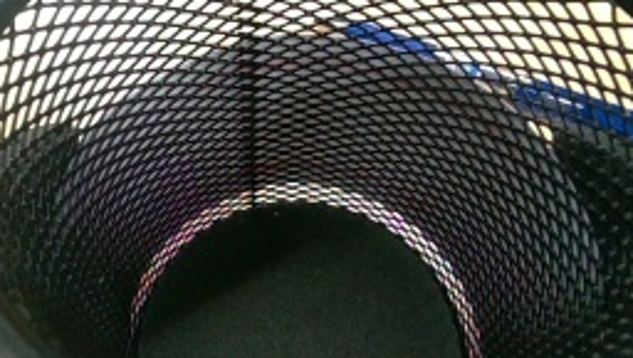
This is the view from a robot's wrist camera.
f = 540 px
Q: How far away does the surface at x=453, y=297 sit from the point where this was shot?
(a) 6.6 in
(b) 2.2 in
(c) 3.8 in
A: (a) 6.6 in
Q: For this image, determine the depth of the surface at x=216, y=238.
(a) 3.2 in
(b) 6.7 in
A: (b) 6.7 in
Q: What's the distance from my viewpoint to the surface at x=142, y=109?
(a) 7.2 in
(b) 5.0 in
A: (b) 5.0 in
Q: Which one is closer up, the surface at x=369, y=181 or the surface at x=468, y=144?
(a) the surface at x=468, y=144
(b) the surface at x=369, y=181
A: (a) the surface at x=468, y=144
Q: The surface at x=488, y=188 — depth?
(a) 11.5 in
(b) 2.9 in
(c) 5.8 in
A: (c) 5.8 in
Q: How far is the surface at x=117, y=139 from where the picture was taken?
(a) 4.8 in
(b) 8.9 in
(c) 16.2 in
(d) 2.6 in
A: (a) 4.8 in
